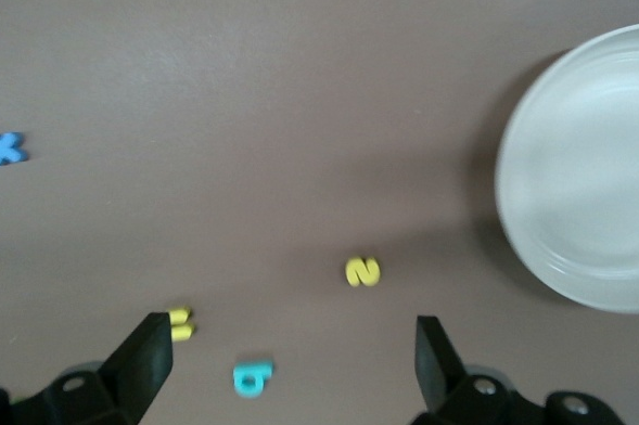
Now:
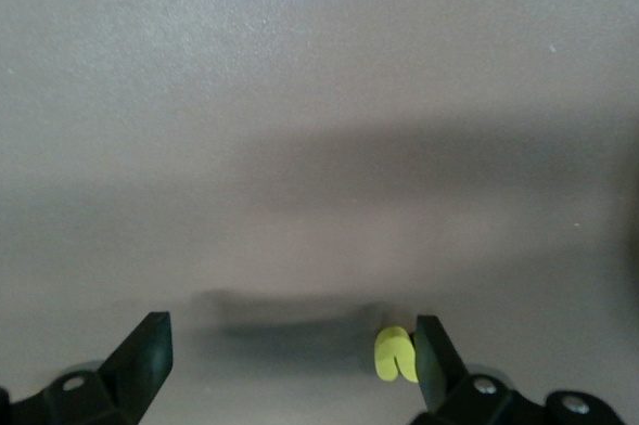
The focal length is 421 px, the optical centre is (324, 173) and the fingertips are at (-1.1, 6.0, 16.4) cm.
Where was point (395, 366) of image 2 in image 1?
[357, 277]
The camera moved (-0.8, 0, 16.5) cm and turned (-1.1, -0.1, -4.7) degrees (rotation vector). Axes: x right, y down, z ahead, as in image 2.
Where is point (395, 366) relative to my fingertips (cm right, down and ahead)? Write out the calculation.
Match in image 1: (357, 277)
Lens distortion: small
With the camera's turn undone = (357, 277) rotated by (1.1, 0.1, 4.7) degrees = (349, 271)
Parallax in y = 271 - 366 = -95 px
Pixels from centre = 271 - 173 = 98 px
Depth = (focal length * move down - pixels from centre * move ahead) / parallax = (421 * 0 - 98 * 16.5) / (-95) = (0 - 1617) / (-95) = -1617 / (-95) = 17.0 cm
Right of the camera = (x - centre x) * depth / focal length = (395 - 324) * 17.0 / 421 = 2.9 cm
Down from the camera = (y - centre y) * depth / focal length = (366 - 173) * 17.0 / 421 = 7.8 cm
From the fingertips = (right, down, depth) - fingertips = (2.9, 7.8, 17.0) - (-1.1, 6.0, 16.4) = (4.0, 1.8, 0.6) cm
Is that point where the fingertips would close? no
